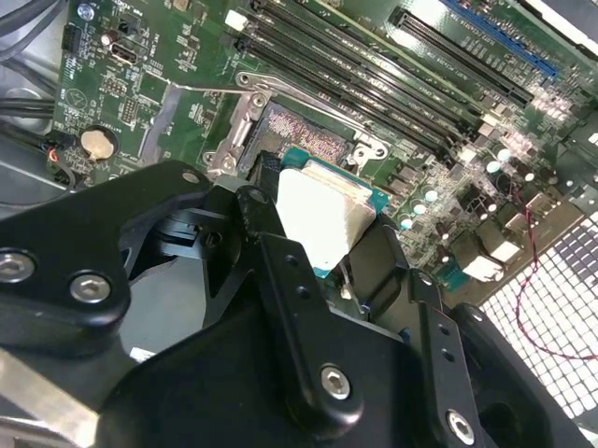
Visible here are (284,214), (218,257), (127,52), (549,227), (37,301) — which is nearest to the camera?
(37,301)

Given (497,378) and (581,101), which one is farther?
(581,101)

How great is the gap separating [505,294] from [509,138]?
0.103 meters

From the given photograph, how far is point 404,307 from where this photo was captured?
0.109 metres

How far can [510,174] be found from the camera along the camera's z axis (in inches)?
9.45

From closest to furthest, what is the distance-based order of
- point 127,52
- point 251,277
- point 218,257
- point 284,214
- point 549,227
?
1. point 251,277
2. point 218,257
3. point 284,214
4. point 127,52
5. point 549,227

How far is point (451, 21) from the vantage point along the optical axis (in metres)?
0.191

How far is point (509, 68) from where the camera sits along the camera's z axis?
0.204 m

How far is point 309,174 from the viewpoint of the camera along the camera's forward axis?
0.136 m

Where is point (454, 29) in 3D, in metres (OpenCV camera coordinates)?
(0.083, -0.102, 0.193)

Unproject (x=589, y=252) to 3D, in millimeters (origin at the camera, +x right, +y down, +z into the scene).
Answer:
(165, 17, 207)

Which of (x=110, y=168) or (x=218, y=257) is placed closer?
(x=218, y=257)

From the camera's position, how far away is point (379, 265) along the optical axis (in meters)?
0.134

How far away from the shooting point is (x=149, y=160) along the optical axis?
0.243 metres

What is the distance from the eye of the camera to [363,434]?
0.063 meters

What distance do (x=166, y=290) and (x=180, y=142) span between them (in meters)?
0.094

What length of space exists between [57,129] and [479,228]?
0.291m

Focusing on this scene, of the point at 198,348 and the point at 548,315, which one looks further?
the point at 548,315

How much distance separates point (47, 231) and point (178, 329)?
16.4cm

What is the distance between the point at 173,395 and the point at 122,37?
0.201 meters

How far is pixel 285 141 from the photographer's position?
229 mm

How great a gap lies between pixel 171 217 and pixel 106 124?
0.546 ft

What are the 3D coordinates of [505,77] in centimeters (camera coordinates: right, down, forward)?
(11.3, -7.9, 19.9)
